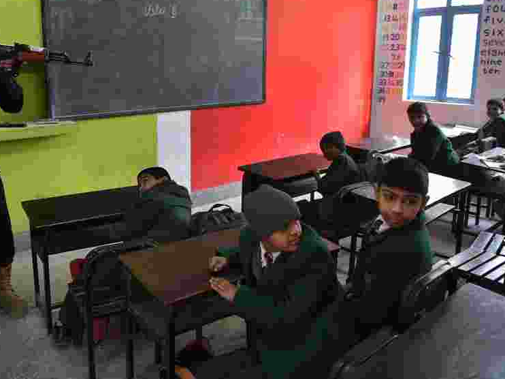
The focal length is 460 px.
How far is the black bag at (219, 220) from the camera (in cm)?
216.6
